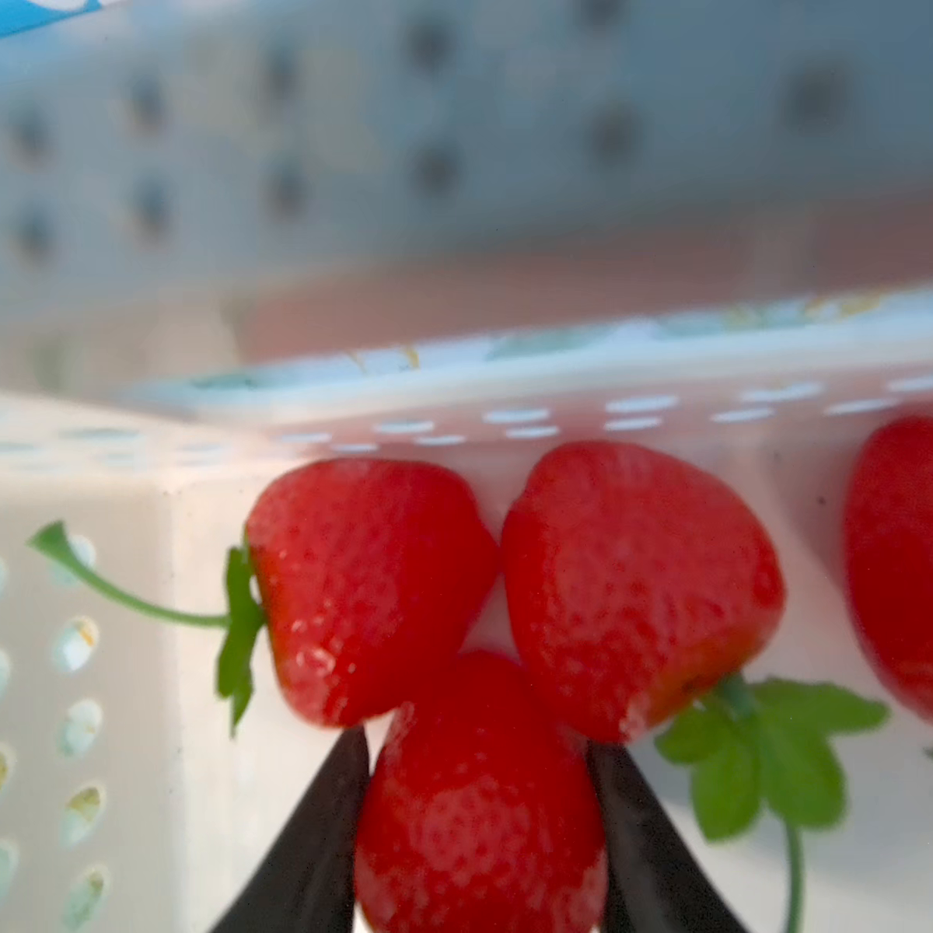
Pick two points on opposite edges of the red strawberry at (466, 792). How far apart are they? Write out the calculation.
Physical size ≈ 3.1 cm
Edge pixels: (368, 792), (594, 792)
Size in the image = 594 − 368 = 226 px
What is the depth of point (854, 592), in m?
0.08
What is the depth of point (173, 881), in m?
0.12
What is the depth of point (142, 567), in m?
0.11
